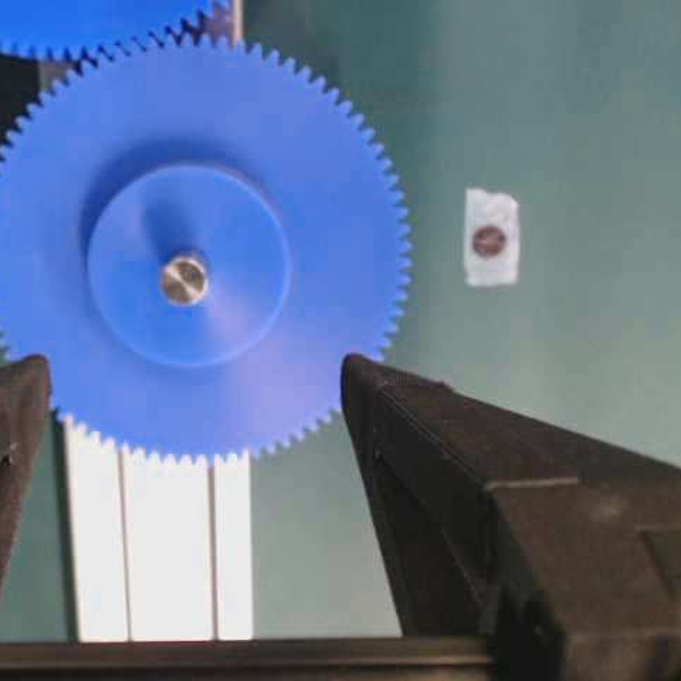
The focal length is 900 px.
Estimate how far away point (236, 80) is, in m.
0.236
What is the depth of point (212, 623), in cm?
32.9
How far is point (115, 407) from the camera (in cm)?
26.3
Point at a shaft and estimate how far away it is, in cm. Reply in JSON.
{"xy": [185, 278], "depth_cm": 23.1}
